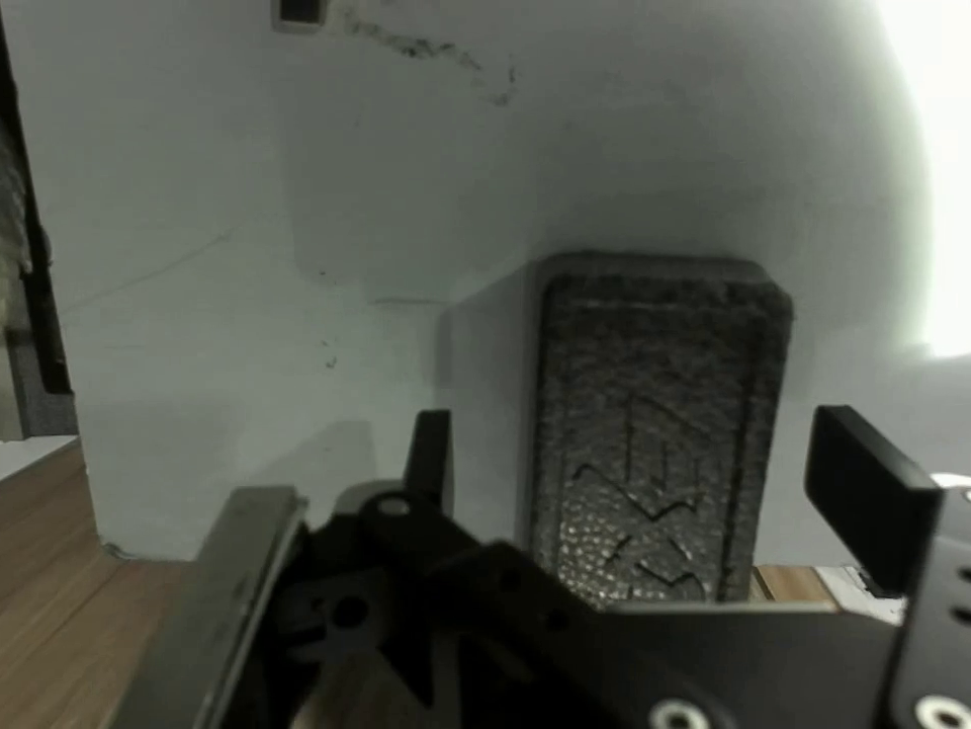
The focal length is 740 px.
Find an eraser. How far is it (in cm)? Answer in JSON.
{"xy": [657, 405], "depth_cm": 16.2}
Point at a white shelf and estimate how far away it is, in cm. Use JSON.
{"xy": [181, 294], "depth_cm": 18.5}
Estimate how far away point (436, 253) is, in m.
0.177
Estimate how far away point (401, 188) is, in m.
0.174
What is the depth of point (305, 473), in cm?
19.5
